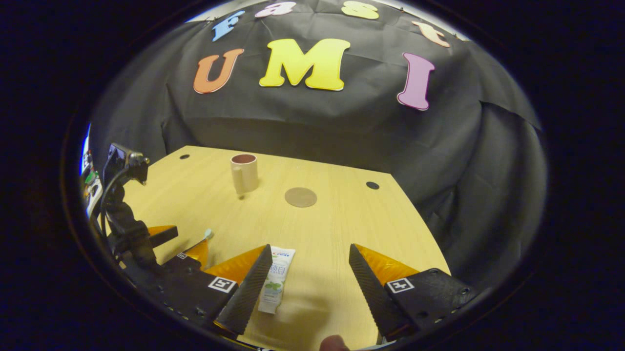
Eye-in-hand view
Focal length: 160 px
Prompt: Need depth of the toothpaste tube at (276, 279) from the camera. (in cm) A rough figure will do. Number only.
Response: 23

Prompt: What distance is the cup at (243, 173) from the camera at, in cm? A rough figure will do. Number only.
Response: 42

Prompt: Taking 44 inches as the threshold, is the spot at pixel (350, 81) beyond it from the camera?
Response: No.

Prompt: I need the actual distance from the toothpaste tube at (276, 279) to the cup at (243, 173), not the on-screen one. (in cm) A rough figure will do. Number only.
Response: 32

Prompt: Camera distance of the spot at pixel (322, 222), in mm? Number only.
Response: 386

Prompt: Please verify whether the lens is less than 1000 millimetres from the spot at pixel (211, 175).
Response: Yes.

